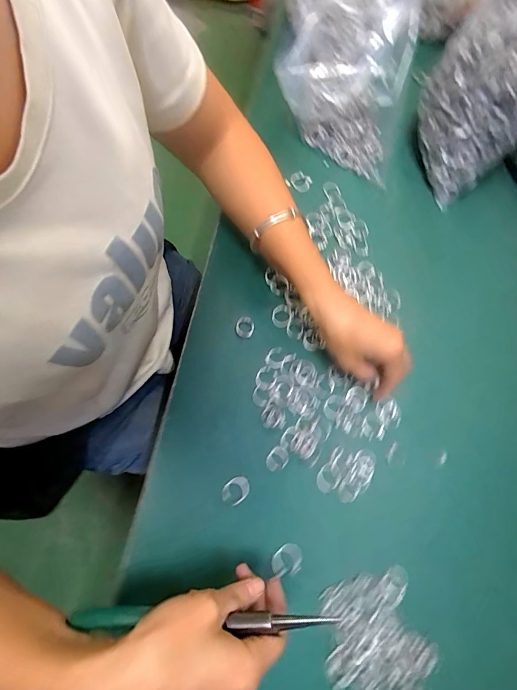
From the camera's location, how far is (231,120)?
329mm

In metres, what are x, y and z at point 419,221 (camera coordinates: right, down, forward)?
(0.235, -0.180, 0.520)

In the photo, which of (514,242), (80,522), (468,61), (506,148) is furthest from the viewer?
(80,522)

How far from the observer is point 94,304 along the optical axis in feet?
0.75

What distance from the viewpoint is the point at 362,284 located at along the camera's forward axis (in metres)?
0.45

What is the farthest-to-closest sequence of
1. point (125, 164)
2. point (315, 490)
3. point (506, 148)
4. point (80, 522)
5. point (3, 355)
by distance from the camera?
point (80, 522), point (506, 148), point (315, 490), point (125, 164), point (3, 355)

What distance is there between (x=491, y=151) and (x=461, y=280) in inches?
6.69

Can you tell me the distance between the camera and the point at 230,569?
1.063ft

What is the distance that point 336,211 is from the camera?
1.553ft

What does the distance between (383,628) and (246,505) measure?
0.551ft

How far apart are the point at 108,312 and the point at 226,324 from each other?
0.579 feet

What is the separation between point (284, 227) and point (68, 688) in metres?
0.36

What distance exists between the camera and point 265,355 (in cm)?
39.9

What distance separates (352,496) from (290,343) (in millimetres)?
172

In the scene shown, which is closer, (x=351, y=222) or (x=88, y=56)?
(x=88, y=56)

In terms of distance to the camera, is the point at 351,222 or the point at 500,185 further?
the point at 500,185

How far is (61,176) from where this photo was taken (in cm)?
19.5

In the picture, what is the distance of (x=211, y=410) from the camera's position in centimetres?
37.3

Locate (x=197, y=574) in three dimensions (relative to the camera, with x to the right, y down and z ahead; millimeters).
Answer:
(-54, 205, 318)

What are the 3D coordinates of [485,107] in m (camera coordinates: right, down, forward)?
(0.274, -0.286, 0.430)

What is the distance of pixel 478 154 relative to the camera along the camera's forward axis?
1.544 ft

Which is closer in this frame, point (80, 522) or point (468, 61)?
point (468, 61)

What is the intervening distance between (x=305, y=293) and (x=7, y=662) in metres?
0.32
